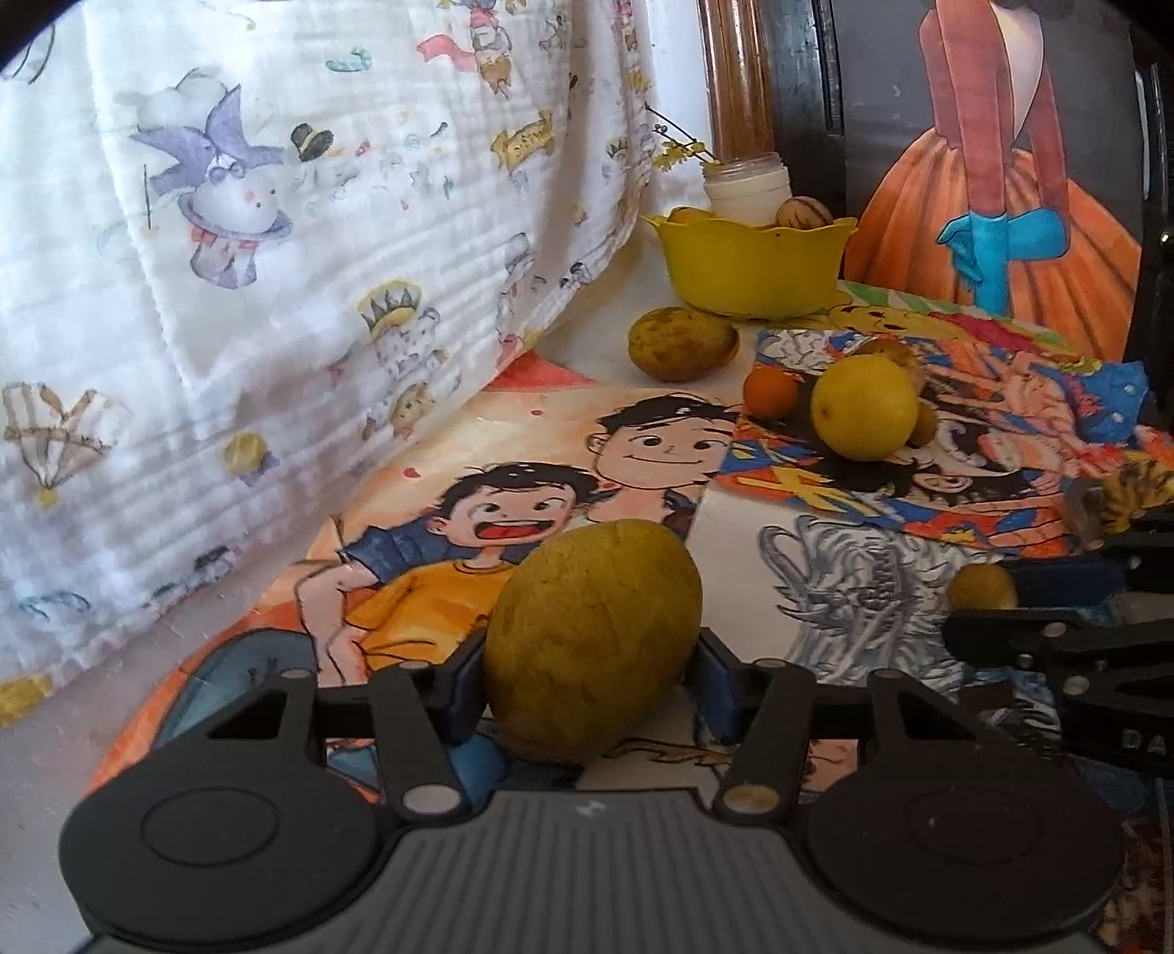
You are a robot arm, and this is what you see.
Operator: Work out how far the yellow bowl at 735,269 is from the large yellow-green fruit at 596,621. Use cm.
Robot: 41.0 cm.
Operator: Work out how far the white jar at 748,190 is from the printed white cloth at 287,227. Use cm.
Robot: 40.9 cm.
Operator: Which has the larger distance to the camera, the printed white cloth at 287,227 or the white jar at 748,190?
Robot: The white jar.
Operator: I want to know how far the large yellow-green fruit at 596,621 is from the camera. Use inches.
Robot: 4.7 in.
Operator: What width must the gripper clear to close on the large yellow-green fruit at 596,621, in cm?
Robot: 4.9 cm.
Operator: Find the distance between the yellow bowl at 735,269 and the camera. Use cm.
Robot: 43.2 cm.
